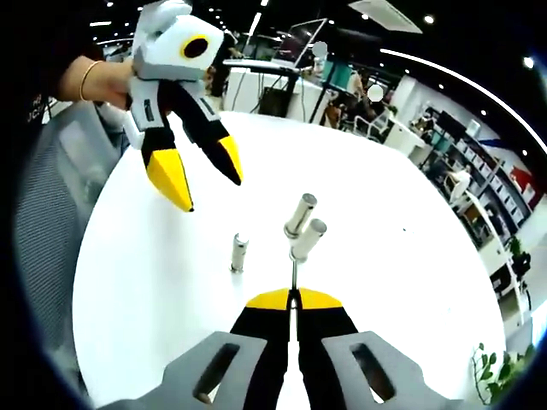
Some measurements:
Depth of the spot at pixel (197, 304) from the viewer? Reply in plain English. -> I'd say 14.7 cm.
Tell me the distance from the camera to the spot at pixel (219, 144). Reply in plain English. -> About 14.9 cm.
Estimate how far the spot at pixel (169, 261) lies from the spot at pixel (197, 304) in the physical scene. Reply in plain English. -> Roughly 5.8 cm.
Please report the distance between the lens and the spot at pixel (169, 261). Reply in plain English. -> Roughly 16.6 cm from the viewpoint.
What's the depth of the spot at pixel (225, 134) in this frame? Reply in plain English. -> Somewhere near 15.9 cm.
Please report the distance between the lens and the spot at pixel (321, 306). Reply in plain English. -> Depth: 8.2 cm.
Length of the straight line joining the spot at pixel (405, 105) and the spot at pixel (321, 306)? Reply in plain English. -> Approximately 632.3 cm.
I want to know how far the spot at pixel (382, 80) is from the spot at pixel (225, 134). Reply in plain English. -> Best guess: 639.3 cm.
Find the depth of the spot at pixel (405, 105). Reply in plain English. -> 400.4 cm or so.
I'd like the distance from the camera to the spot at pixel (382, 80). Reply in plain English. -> 403.3 cm or so.
